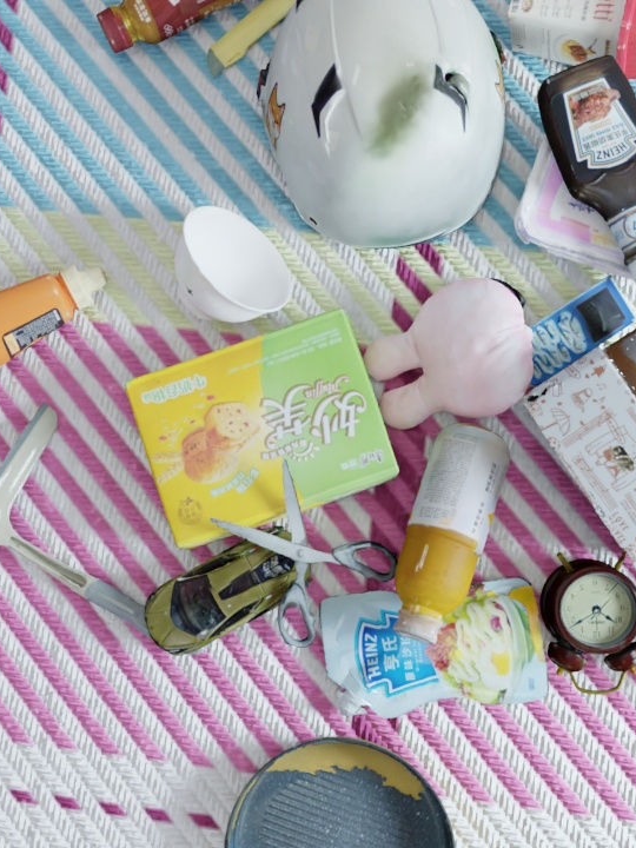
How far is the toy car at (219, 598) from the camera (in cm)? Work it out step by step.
Endpoints: (149, 637), (290, 560)
True span ≈ 14.2 cm
Apparent span = √((290 − 149)² + (637 − 560)²) = 161 px
Focal length ≈ 1080 px
Depth = focal length × true span / apparent span = 1080 × 14.2 / 161 = 95.3 cm
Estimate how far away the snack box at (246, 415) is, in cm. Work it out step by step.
Endpoints: (148, 466), (373, 389)
True span ≈ 21.3 cm
Apparent span = √((373 − 148)² + (466 − 389)²) = 238 px
Depth = focal length × true span / apparent span = 1080 × 21.3 / 238 = 96.7 cm
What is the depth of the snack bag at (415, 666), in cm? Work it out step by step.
Endpoints: (326, 661), (543, 636)
True span ≈ 19.2 cm
Apparent span = √((543 − 326)² + (661 − 636)²) = 218 px
Depth = focal length × true span / apparent span = 1080 × 19.2 / 218 = 95.1 cm
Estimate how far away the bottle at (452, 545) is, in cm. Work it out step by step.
Endpoints: (477, 426), (416, 638)
True span ≈ 19.0 cm
Apparent span = √((477 − 416)² + (638 − 426)²) = 221 px
Depth = focal length × true span / apparent span = 1080 × 19.0 / 221 = 92.9 cm
